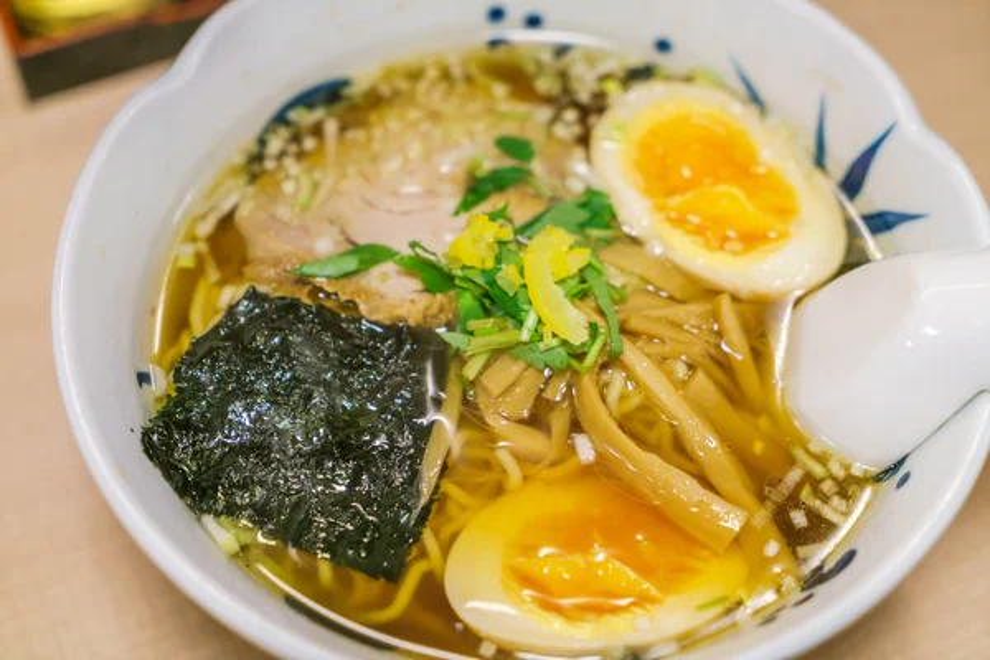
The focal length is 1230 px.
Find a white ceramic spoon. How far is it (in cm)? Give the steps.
Position in the image: (890, 352)
Edge pixels: (806, 429), (989, 258)
Size in pixels = √((989 − 806)² + (429 − 258)²) = 250 px
Real size ≈ 4.5 cm
Distance = focal length × real size ÷ size in pixels = 1230 × 4.5 ÷ 250 = 22.1 cm
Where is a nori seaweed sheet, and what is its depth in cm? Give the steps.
Position in the image: (304, 428)
Edge pixels: (175, 378), (416, 471)
Size in pixels = √((416 − 175)² + (471 − 378)²) = 258 px
Real size ≈ 4.7 cm
Distance = focal length × real size ÷ size in pixels = 1230 × 4.7 ÷ 258 = 22.4 cm
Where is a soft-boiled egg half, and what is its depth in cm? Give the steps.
Position in the image: (720, 190)
Edge pixels: (608, 111), (835, 269)
Size in pixels = √((835 − 608)² + (269 − 111)²) = 277 px
Real size ≈ 5.9 cm
Distance = focal length × real size ÷ size in pixels = 1230 × 5.9 ÷ 277 = 26.2 cm
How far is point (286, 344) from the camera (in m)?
0.234
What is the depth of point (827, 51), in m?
0.264
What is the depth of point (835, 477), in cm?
23.2
